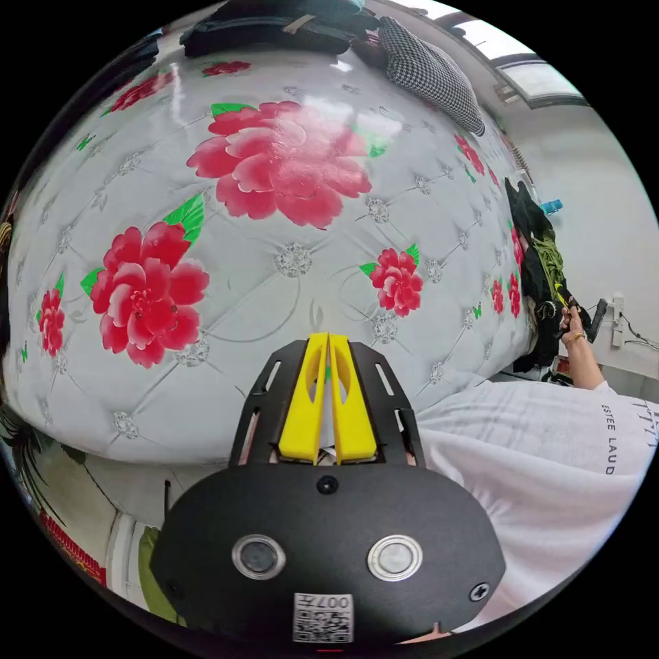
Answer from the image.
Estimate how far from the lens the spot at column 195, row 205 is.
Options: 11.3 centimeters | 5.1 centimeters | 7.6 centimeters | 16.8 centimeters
11.3 centimeters

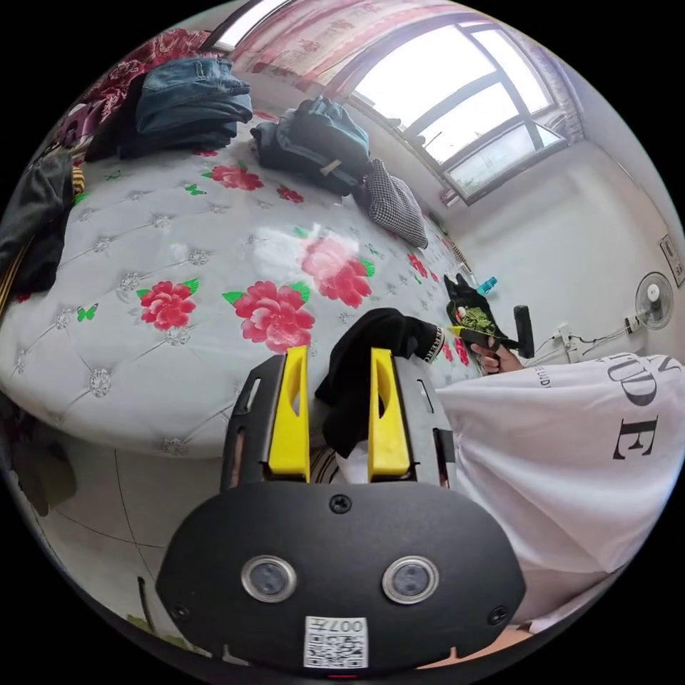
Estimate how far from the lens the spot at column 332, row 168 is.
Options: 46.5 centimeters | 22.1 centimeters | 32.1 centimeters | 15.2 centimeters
46.5 centimeters

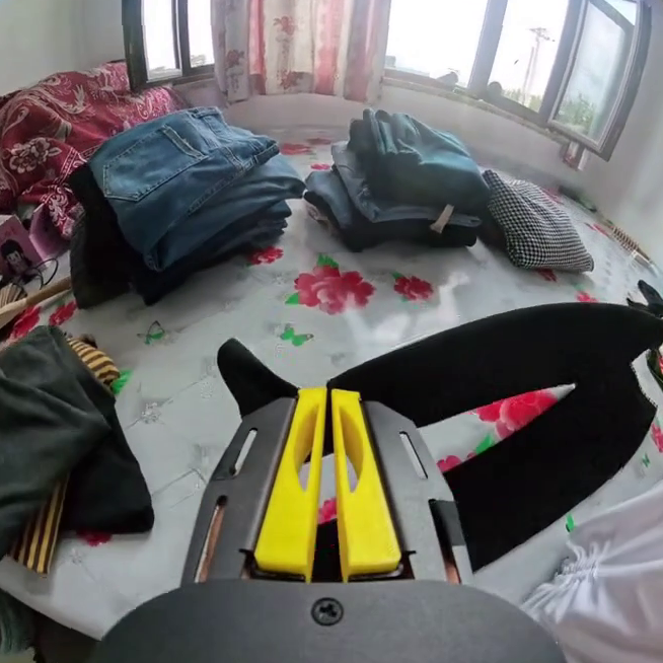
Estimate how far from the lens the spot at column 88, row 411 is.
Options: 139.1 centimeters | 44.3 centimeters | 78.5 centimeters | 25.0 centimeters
25.0 centimeters

